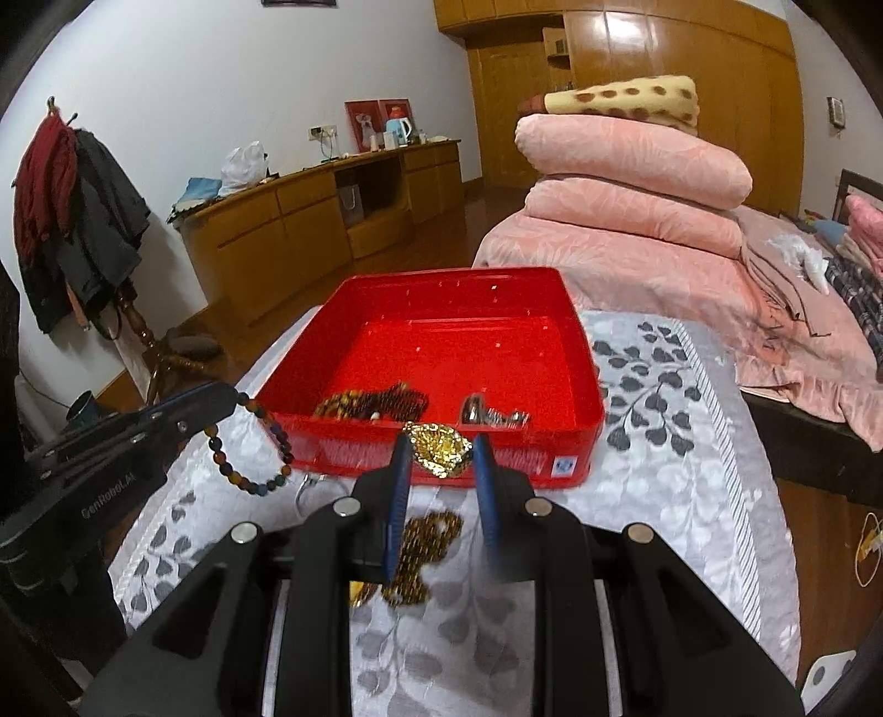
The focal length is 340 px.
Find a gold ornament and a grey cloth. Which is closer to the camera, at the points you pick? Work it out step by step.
Gold ornament: pixel (438, 445), depth ≈ 12.7 cm
Grey cloth: pixel (662, 441), depth ≈ 23.1 cm
Comparison: 12.7 < 23.1
Answer: gold ornament
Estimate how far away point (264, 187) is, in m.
1.261
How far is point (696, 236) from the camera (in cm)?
63.4
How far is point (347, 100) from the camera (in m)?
1.871
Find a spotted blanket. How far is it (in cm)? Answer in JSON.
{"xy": [623, 102], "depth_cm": 57.7}
